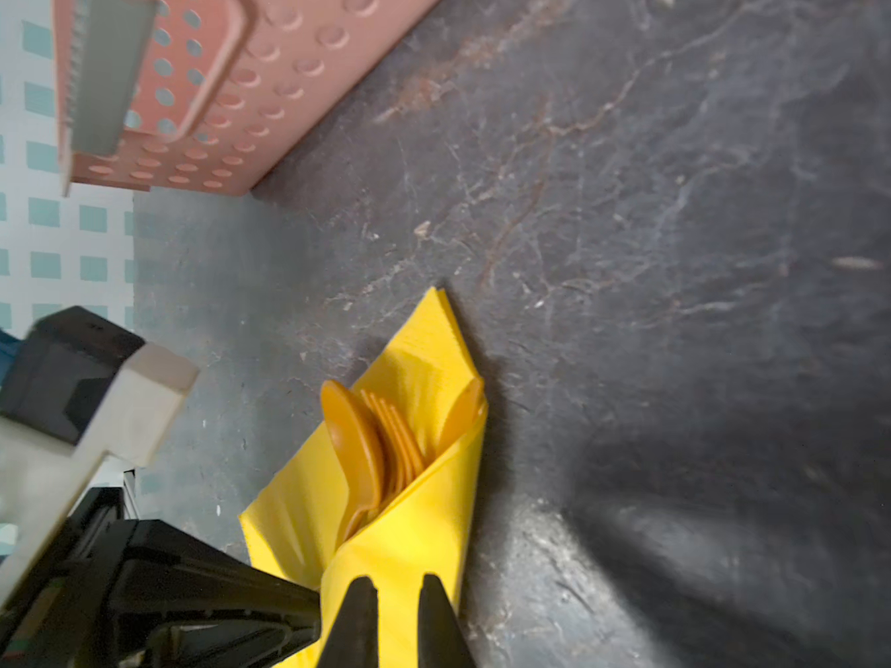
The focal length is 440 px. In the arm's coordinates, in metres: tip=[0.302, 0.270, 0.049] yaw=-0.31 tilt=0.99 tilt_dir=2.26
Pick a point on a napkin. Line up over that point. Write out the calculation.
Napkin: pixel (434, 523)
Where the gripper would land: (503, 557)
Error right in the image ≈ -0.017 m
Error up in the image ≈ 0.006 m
Image right, in the arm's axes = (cos(yaw), sin(yaw)) = (cos(-0.31), sin(-0.31)) = (0.952, -0.305)
Image up, in the arm's axes = (-sin(yaw), cos(yaw)) = (0.305, 0.952)
Move = error right · image right + error up · image up = -0.017 · (0.952, -0.305) + 0.006 · (0.305, 0.952) = (-0.014, 0.011) m
Target = tip + move = (0.302, 0.270) + (-0.014, 0.011) = (0.288, 0.281) m
Length of the move = √((-0.014)² + 0.011²) = 0.018 m
Already lined up (within 0.02 m)? 0.018 < 0.02, so yes
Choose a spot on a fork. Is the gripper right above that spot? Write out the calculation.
Fork: pixel (403, 443)
Where the gripper would land: (503, 557)
Error right in the image ≈ -0.031 m
Error up in the image ≈ 0.026 m
Image right, in the arm's axes = (cos(yaw), sin(yaw)) = (cos(-0.31), sin(-0.31)) = (0.952, -0.305)
Image up, in the arm's axes = (-sin(yaw), cos(yaw)) = (0.305, 0.952)
Move = error right · image right + error up · image up = -0.031 · (0.952, -0.305) + 0.026 · (0.305, 0.952) = (-0.022, 0.034) m
Target = tip + move = (0.302, 0.270) + (-0.022, 0.034) = (0.280, 0.304) m
Length of the move = √((-0.022)² + 0.034²) = 0.040 m
Lined up (within 0.02 m)? 0.040 ≥ 0.02, so no
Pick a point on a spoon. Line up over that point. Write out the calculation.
Spoon: pixel (358, 435)
Where the gripper would land: (503, 557)
Error right in the image ≈ -0.044 m
Error up in the image ≈ 0.027 m
Image right, in the arm's axes = (cos(yaw), sin(yaw)) = (cos(-0.31), sin(-0.31)) = (0.952, -0.305)
Image up, in the arm's axes = (-sin(yaw), cos(yaw)) = (0.305, 0.952)
Move = error right · image right + error up · image up = -0.044 · (0.952, -0.305) + 0.027 · (0.305, 0.952) = (-0.034, 0.039) m
Target = tip + move = (0.302, 0.270) + (-0.034, 0.039) = (0.268, 0.309) m
Length of the move = √((-0.034)² + 0.039²) = 0.052 m
Already lined up (within 0.02 m)? 0.052 ≥ 0.02, so no
